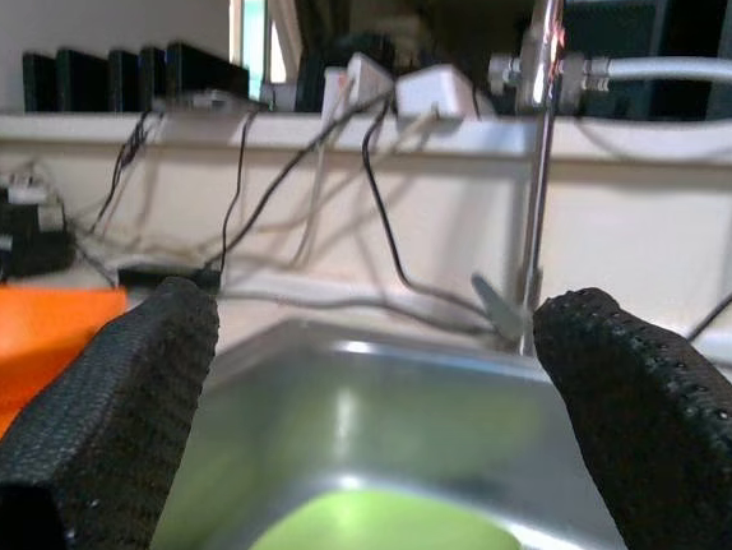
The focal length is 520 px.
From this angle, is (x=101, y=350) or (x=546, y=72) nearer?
(x=101, y=350)

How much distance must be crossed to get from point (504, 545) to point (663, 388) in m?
0.405

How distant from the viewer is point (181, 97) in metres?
0.617

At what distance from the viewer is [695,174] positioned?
1.638ft

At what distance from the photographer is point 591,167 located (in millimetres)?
529

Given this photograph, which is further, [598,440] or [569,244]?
[569,244]

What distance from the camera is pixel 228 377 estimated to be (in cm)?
45.5

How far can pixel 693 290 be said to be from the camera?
0.514m

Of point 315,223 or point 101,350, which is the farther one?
point 315,223

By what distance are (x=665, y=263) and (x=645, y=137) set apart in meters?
0.131

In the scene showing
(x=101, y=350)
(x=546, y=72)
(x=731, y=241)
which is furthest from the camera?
(x=731, y=241)

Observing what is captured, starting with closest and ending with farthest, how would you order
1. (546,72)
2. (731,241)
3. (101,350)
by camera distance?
(101,350)
(546,72)
(731,241)

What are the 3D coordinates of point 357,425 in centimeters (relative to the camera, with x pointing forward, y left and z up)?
(53.0, 0.8, -15.6)

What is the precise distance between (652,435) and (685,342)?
0.016 meters

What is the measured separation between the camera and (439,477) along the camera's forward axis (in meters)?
0.526

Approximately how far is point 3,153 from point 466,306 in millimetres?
841

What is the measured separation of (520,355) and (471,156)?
0.724ft

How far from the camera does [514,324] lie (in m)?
0.488

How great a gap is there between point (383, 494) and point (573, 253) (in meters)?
0.323

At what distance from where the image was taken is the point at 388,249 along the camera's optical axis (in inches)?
24.68

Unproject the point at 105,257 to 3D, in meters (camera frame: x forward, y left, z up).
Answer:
(0.778, 0.406, 0.028)

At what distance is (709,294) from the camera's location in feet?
1.674

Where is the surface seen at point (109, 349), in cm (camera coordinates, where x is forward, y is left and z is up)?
(7.0, 3.6, -1.0)
